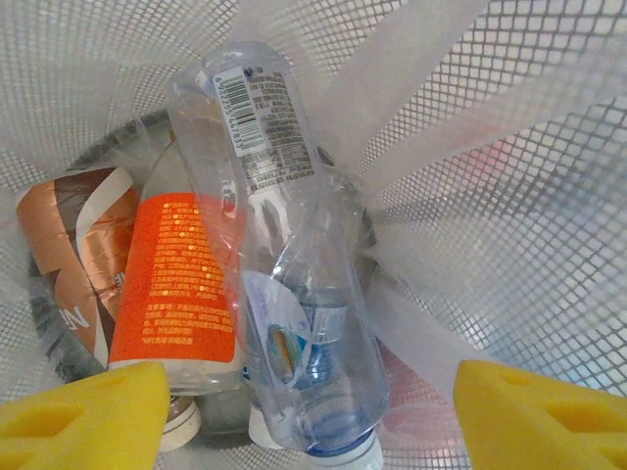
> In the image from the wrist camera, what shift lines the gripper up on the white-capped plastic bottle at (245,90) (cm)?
left by 2.4 cm, up by 5.8 cm
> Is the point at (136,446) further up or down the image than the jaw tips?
down
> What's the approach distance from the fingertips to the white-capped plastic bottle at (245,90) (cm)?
8.5 cm
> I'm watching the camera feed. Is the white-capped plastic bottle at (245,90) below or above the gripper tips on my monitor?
above
